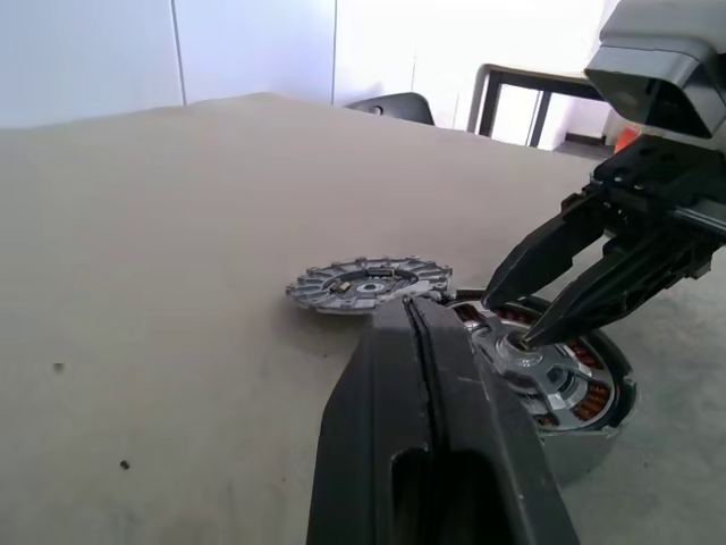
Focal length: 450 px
Q1. Which of the surface at [170, 85] or the surface at [694, 223] is the shorter distance from the camera?
A1. surface at [694, 223]

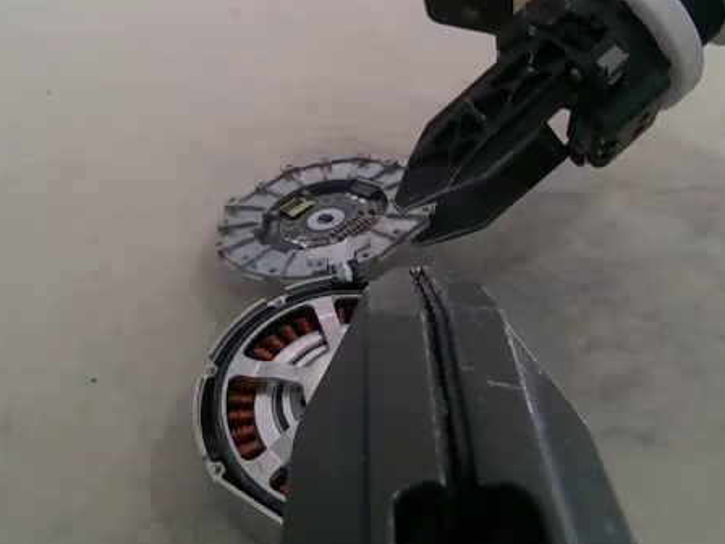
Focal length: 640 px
Q2. Which of the surface at [581, 49] or the surface at [581, 436] is the shorter distance from the camera?
A2. surface at [581, 436]

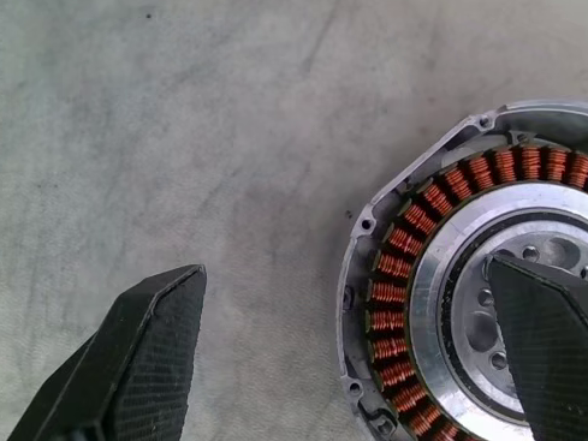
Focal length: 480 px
Q3. Which of the surface at [189, 376] or the surface at [446, 111] is the shorter distance from the camera?
A3. surface at [189, 376]

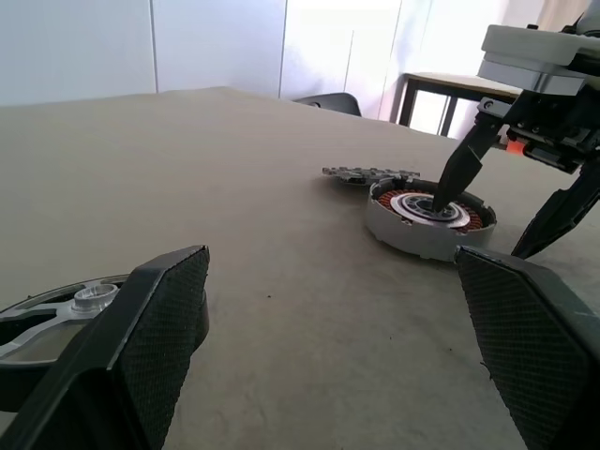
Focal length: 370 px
Q4. Which of the surface at [529, 85] or the surface at [288, 41] is the shorter distance from the camera?
A4. surface at [529, 85]

